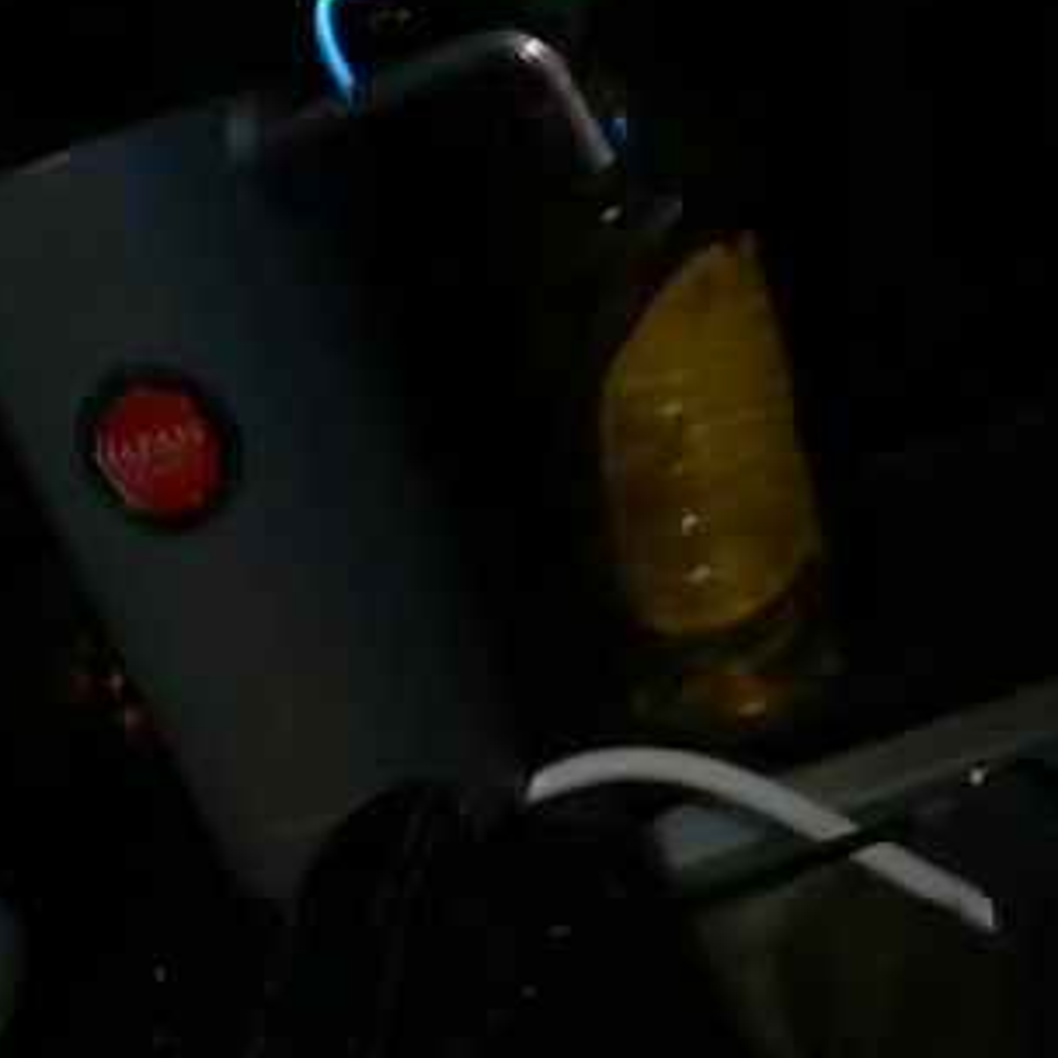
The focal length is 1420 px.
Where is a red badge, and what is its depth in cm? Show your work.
Pixel: (158, 443)
Edges: (116, 383), (204, 516)
Apparent size = √((204 - 116)² + (516 - 383)²) = 159 px
Actual size ≈ 4.2 cm
Distance from the camera = focal length · actual size / apparent size = 1420 · 4.2 / 159 = 37.5 cm
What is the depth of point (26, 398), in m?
0.376
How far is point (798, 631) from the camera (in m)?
0.500
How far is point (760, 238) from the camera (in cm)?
49.8
